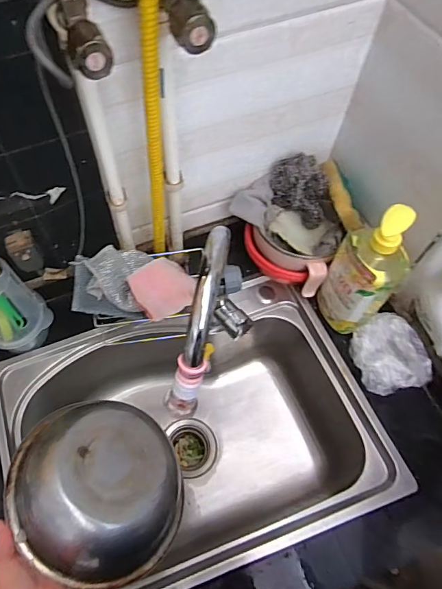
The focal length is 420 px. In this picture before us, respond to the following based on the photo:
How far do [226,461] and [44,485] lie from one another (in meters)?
0.430

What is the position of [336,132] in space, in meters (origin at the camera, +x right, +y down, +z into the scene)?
(0.189, -0.274, 0.738)

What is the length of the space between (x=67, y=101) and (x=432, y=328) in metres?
0.616

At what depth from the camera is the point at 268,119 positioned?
64.5cm

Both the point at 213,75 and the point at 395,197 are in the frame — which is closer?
the point at 213,75

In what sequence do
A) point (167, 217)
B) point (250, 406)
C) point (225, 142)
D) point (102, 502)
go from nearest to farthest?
point (102, 502)
point (225, 142)
point (167, 217)
point (250, 406)

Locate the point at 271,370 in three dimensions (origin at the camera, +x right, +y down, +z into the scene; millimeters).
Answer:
(97, 154, 870)

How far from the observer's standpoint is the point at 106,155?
1.753ft

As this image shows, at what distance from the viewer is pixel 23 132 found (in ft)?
1.584

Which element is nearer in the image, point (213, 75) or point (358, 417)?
point (213, 75)

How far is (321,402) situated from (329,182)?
39.0 cm

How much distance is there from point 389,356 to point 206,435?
1.219 feet

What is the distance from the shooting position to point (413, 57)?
1.818 ft

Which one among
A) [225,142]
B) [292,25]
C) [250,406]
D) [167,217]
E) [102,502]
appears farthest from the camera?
[250,406]

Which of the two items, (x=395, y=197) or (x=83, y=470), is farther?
(x=395, y=197)

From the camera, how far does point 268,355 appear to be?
34.95 inches

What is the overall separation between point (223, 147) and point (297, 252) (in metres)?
0.216

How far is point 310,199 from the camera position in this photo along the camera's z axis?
0.733m

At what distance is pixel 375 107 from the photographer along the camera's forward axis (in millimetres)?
640

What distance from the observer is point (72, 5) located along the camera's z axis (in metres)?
0.325

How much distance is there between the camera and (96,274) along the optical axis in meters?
0.573

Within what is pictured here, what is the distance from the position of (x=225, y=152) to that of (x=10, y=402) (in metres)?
0.542

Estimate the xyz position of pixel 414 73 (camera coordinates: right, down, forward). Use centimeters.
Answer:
(23.9, -27.8, 56.0)
